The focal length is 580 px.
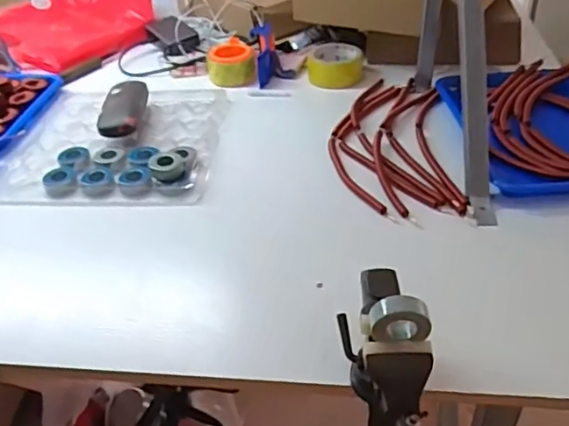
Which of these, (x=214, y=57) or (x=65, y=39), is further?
(x=65, y=39)

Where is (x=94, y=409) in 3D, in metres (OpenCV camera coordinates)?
(-0.321, 0.333, 0.969)

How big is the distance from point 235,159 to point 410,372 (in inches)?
18.04

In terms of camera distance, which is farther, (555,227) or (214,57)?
(214,57)

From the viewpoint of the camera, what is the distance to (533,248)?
0.675 metres

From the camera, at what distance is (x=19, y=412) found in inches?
51.78

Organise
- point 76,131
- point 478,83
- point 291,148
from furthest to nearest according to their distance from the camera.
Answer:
point 76,131 > point 291,148 > point 478,83

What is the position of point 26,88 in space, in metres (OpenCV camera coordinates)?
(-0.456, -0.221, 1.014)

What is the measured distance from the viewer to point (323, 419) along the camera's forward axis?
3.897 feet

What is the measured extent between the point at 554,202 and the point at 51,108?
2.596 feet

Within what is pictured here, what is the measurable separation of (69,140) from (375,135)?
47.7 cm

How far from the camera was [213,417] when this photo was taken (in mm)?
1021

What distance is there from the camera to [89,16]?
1.252m

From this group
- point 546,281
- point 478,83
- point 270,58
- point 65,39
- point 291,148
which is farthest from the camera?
point 65,39

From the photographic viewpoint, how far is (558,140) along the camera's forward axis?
0.859m

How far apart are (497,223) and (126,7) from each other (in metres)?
0.948

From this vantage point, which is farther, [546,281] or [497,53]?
[497,53]

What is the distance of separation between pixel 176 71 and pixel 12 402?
0.845m

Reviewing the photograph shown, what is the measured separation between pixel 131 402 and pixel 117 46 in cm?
70.8

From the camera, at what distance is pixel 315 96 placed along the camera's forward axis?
38.06 inches

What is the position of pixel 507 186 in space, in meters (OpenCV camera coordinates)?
(0.284, -0.034, 0.745)

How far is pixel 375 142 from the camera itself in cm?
82.5

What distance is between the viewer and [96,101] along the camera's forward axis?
101.0 centimetres
